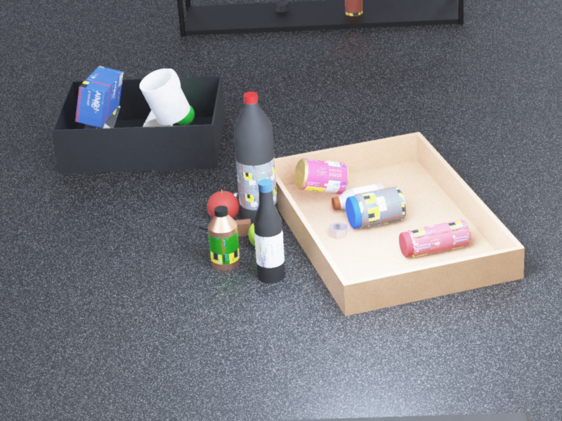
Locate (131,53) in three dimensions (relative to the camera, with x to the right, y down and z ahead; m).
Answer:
(-0.444, -0.467, 4.214)

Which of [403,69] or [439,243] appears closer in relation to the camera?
[439,243]

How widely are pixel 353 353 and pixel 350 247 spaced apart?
40.6 centimetres

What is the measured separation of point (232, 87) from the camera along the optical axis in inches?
155.87

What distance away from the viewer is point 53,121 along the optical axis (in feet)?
12.567

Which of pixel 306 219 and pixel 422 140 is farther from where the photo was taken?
pixel 422 140

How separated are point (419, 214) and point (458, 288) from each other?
1.110 ft

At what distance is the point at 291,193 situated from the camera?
11.124 feet

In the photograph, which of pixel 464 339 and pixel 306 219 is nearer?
pixel 464 339

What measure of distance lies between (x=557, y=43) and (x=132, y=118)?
1.260m

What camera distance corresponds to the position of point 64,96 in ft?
13.020

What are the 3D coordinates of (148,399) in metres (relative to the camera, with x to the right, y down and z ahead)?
(-0.253, 0.362, 2.706)

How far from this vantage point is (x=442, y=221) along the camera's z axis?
3233 millimetres

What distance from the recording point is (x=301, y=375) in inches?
108.19

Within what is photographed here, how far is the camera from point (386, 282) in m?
2.910

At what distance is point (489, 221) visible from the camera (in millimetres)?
3109

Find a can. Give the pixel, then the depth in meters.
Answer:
[321, 176], 3.247 meters

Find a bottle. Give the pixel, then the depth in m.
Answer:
[253, 155], 3.182 m

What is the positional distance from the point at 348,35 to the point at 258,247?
1.393 meters
